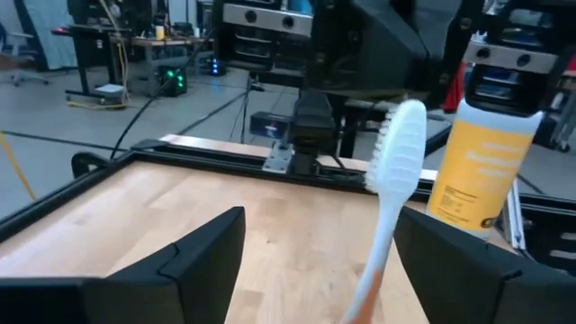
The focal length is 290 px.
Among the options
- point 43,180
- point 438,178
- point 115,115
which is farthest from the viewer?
point 115,115

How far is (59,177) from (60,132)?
3.548 ft

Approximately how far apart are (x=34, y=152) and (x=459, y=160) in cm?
319.7

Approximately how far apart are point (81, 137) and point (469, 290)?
3518mm

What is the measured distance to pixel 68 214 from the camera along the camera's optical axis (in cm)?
43.8

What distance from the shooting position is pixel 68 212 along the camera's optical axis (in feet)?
1.453

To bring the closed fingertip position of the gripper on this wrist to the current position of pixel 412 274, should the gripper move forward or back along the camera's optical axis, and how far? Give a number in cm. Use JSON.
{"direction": "back", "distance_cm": 1.7}

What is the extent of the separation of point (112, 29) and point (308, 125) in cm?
451.5

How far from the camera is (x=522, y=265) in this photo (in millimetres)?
62

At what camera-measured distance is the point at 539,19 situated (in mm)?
142

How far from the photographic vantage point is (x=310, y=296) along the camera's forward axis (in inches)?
13.47

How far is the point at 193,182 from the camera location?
566mm

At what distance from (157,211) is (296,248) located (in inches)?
9.11

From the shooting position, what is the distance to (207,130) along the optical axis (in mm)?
3333

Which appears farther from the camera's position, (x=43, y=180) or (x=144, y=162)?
(x=43, y=180)

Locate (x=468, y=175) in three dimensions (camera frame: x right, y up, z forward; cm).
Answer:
(27.2, -1.7, 44.1)

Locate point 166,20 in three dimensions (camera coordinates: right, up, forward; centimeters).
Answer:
(-199.8, 232.5, 464.4)

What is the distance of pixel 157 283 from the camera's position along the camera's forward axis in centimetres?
5.3

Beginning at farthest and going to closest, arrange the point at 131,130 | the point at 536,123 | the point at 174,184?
the point at 131,130, the point at 174,184, the point at 536,123

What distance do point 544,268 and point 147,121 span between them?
3.770m

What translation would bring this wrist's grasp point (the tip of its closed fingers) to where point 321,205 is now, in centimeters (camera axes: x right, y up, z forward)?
(4.7, -5.5, 42.3)

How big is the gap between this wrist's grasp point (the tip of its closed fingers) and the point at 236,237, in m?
0.032

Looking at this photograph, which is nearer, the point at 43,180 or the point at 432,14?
the point at 432,14

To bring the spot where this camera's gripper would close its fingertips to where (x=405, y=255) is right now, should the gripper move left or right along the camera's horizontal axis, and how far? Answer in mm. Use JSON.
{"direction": "right", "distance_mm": 28}

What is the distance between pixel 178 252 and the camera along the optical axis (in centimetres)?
6.9

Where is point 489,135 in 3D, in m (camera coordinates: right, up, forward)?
(0.283, 0.042, 0.411)

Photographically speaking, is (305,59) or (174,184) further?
(174,184)
